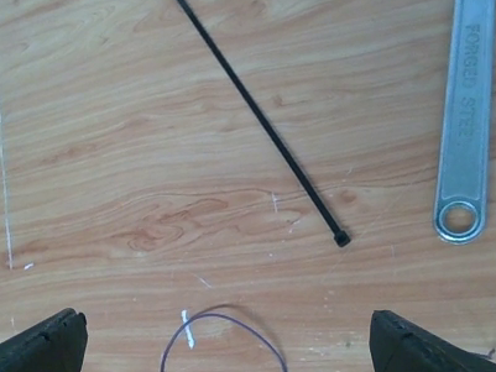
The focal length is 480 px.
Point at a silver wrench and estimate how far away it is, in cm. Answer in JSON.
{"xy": [461, 187], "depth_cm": 26.6}
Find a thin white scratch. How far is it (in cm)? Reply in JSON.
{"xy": [189, 338], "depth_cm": 32.7}
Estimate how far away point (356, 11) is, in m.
0.311
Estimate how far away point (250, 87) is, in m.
0.335
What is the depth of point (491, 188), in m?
0.266
